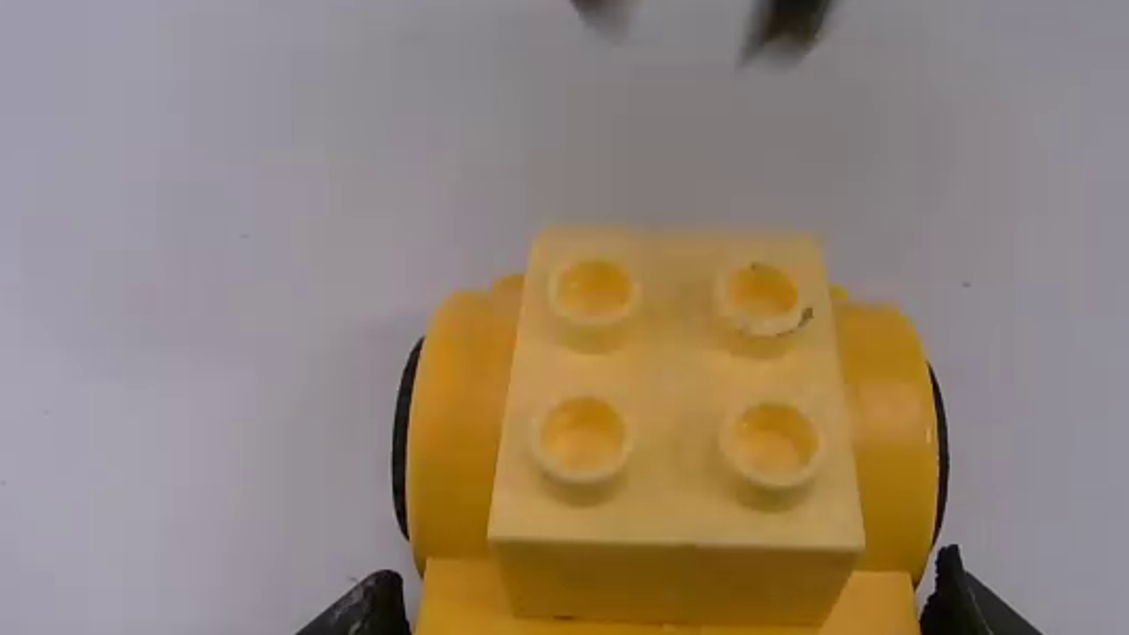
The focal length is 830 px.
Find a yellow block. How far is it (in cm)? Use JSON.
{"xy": [678, 486], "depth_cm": 7.0}
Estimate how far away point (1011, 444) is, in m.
0.121
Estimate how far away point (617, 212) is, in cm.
14.5
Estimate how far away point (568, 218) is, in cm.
14.4
